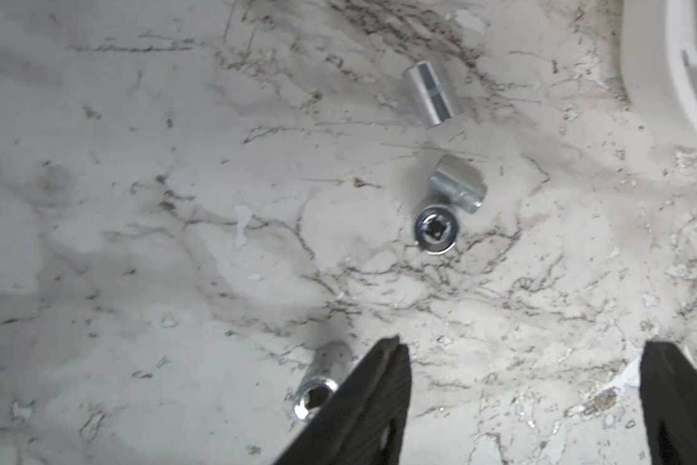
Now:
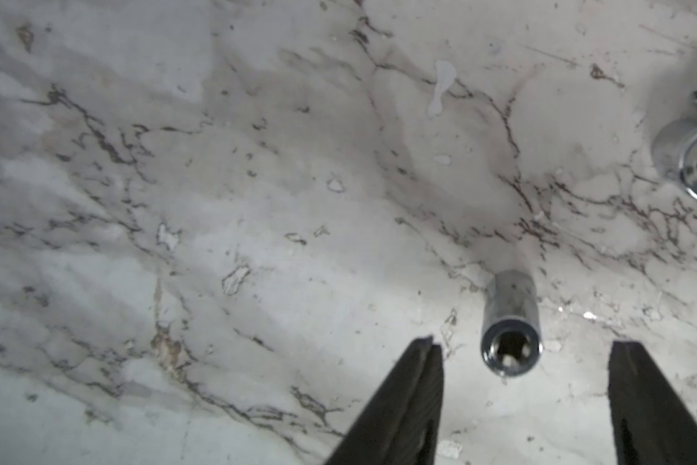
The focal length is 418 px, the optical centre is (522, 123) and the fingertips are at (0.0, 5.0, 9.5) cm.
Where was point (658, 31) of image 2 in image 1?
[395, 144]
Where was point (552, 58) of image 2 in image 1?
[323, 182]
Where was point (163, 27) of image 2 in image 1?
out of view
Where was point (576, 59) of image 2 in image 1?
[341, 178]
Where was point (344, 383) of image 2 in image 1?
out of view
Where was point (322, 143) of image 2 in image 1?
[151, 293]
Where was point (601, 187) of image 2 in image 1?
[383, 261]
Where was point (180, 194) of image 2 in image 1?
[29, 371]
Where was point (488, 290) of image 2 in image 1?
[312, 364]
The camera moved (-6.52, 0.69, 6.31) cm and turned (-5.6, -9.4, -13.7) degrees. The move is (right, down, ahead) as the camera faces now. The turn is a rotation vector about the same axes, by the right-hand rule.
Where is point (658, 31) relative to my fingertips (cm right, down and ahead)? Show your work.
In image 1: (395, 144)
Lens distortion: small
Corrected for the turn = (395, 144) rotated by (5.6, 9.4, 13.7) degrees = (470, 82)
Shift in x = 470 - 658 = -188 px
Pixels from centre = 470 - 522 = -52 px
Depth = (focal length × move right - pixels from centre × move ahead) / shift = (418 × (-6.52) - (-52) × 6.31) / (-188) = (-2725.36 - (-328.12)) / (-188) = -2397.24 / (-188) = 12.8 cm
Right of the camera ≈ 4.2 cm
Down from the camera ≈ -2.6 cm
From the fingertips = (right, down, depth) - fingertips = (4.2, -2.6, 12.8) - (0.0, 5.0, 9.5) = (4.2, -7.6, 3.3) cm
If I closed now, would that point be between the fingertips? no
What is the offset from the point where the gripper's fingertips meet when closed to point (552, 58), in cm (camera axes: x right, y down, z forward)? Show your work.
In image 1: (323, 182)
Lens distortion: small
Corrected for the turn = (323, 182) rotated by (5.6, 9.4, 13.7) degrees = (399, 101)
Shift in x = 399 - 552 = -153 px
Pixels from centre = 399 - 522 = -123 px
Depth = (focal length × move right - pixels from centre × move ahead) / shift = (418 × (-6.52) - (-123) × 6.31) / (-153) = (-2725.36 - (-776.13)) / (-153) = -1949.23 / (-153) = 12.7 cm
Right of the camera ≈ 0.9 cm
Down from the camera ≈ -1.8 cm
From the fingertips = (right, down, depth) - fingertips = (0.9, -1.8, 12.7) - (0.0, 5.0, 9.5) = (0.9, -6.8, 3.2) cm
If I closed now, would that point be between the fingertips? no
